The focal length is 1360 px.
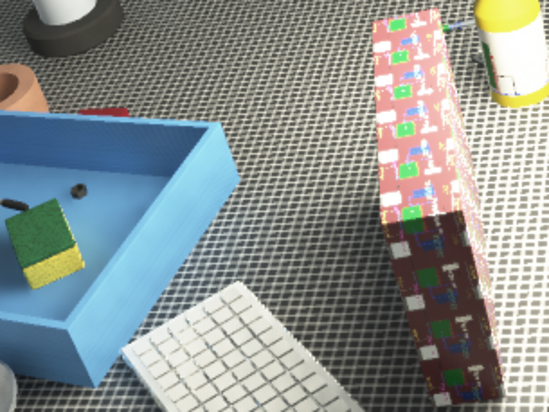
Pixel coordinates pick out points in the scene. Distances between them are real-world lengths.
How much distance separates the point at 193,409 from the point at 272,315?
12.1 cm

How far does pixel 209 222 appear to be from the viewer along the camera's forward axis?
1.376 metres

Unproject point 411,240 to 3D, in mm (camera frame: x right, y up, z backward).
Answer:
(99, -25, -999)

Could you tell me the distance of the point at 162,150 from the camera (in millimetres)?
1431

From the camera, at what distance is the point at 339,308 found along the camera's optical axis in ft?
4.029

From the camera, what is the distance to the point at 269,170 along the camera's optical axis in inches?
56.02

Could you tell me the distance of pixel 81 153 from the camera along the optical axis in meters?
1.494

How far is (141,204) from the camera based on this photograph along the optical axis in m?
1.431

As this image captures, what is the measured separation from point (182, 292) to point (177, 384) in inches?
5.49

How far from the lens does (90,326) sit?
1215 mm

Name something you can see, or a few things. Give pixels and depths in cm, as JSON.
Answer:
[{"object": "box", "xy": [434, 211], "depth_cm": 98.7}, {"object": "bottle", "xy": [512, 36], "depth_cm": 134.1}]

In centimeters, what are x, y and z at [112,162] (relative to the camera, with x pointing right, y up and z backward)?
(-17.7, 4.7, -148.1)

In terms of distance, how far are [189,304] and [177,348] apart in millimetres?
77

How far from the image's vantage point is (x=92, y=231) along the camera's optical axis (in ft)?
4.645

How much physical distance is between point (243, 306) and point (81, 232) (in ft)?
0.847
